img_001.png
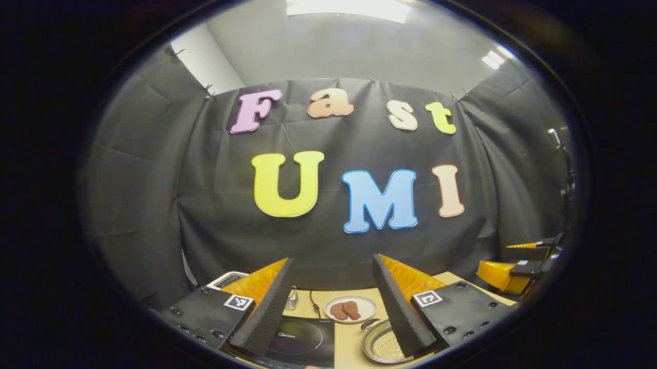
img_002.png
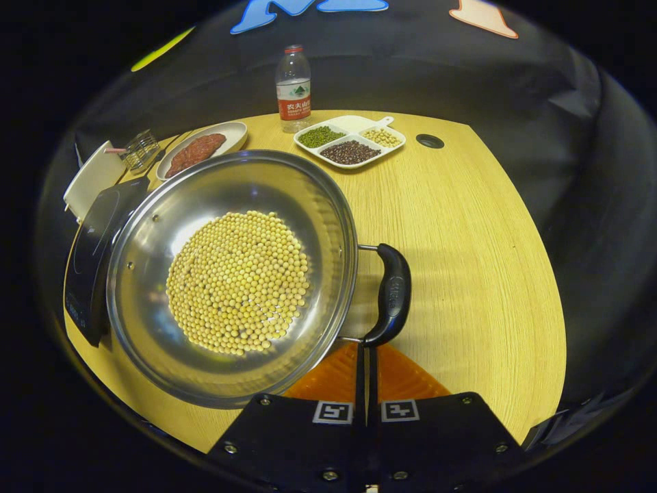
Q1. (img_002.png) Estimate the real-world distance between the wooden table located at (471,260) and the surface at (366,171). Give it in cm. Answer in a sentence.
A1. It comes to 19.4 cm.

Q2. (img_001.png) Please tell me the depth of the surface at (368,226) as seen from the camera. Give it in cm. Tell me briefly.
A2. About 72.8 cm.

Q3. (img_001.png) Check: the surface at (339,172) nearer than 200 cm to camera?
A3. yes

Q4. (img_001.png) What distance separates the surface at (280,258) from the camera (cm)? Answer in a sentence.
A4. It's roughly 69.8 cm from the lens.

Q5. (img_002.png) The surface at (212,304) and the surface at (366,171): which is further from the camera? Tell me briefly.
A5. The surface at (366,171), by depth.

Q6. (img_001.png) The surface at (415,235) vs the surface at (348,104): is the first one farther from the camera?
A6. no

